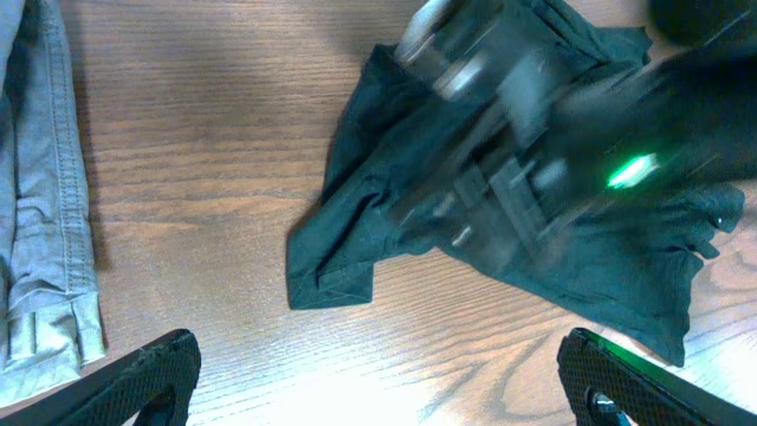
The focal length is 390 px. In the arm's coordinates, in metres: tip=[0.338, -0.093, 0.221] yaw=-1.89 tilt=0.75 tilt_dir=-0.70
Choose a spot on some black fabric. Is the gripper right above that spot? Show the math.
Black fabric: at (619, 279)
Going straight down, the gripper lands at: (284, 314)
Offset right in the picture ~ 0.358 m
Offset up in the picture ~ 0.037 m
Picture right, in the arm's axes = (cos(yaw), sin(yaw)) = (cos(-1.89), sin(-1.89)) = (-0.314, -0.949)
Picture up, in the arm's axes = (-sin(yaw), cos(yaw)) = (0.949, -0.314)
Move = offset right * picture right + offset up * picture up = 0.358 * (-0.314, -0.949) + 0.037 * (0.949, -0.314) = (-0.077, -0.351) m
Goal = tip + move = (0.338, -0.093) + (-0.077, -0.351) = (0.261, -0.444) m
Length of the move = sqrt((-0.077)**2 + (-0.351)**2) = 0.359 m
Lined up (within 0.02 m)? 0.359 >= 0.02, so no
